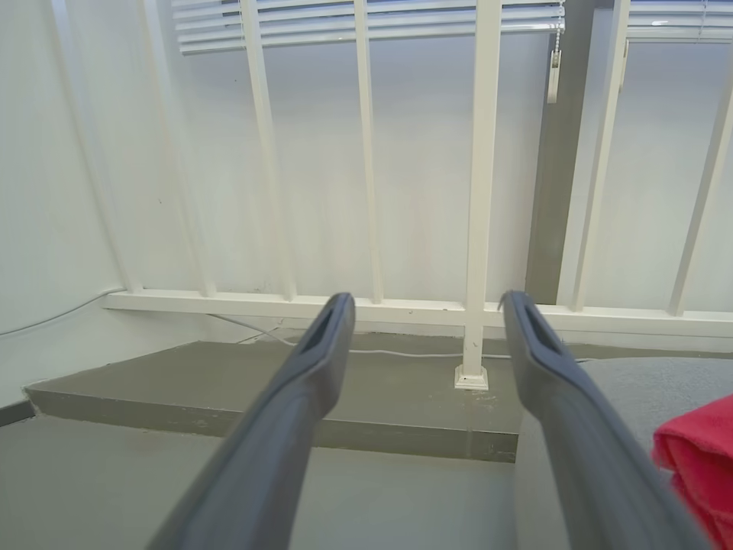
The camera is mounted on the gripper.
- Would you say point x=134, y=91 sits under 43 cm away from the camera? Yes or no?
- no
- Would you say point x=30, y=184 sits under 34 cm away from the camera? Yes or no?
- no
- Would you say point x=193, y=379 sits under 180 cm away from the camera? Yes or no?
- yes
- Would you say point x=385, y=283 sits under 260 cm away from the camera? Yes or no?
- yes
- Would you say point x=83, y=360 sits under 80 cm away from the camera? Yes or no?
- no
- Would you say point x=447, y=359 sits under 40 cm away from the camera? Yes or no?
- no
